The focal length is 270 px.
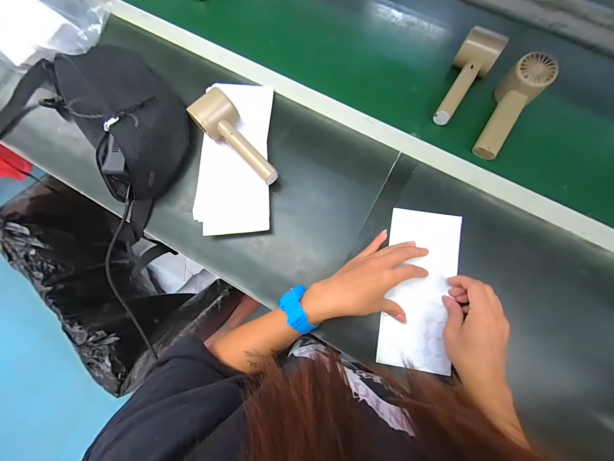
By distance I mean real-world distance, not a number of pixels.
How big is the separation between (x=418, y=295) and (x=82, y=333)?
2.017 feet

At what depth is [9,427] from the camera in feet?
3.72

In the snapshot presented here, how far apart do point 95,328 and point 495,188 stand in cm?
76.9

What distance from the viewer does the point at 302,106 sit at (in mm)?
453

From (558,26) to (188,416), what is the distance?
2.489ft

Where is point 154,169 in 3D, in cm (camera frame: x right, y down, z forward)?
(-24.2, -9.7, 42.8)

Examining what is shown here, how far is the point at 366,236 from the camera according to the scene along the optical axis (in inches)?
15.81

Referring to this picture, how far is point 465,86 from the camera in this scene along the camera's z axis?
1.354ft

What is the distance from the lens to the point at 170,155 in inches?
17.12

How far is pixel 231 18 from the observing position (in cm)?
54.1

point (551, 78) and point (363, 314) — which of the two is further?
point (551, 78)

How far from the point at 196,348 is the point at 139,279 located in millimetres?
570

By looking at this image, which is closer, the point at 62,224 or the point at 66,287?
the point at 66,287

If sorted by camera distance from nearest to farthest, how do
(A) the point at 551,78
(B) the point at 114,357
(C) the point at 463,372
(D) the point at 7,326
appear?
(C) the point at 463,372 → (A) the point at 551,78 → (B) the point at 114,357 → (D) the point at 7,326

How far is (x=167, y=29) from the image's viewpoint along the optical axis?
19.40 inches

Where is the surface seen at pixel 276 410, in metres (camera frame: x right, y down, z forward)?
(-0.023, 0.139, 0.209)

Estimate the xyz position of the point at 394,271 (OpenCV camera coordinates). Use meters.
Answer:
(0.110, 0.051, 0.339)

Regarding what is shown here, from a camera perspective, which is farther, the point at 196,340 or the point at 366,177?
the point at 366,177

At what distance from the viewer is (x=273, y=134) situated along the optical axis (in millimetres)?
445

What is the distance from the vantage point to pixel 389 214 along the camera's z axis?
1.334 ft

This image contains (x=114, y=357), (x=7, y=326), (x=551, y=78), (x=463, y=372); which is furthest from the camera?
(x=7, y=326)

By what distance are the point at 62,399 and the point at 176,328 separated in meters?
1.28

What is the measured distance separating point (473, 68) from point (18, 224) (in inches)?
37.08
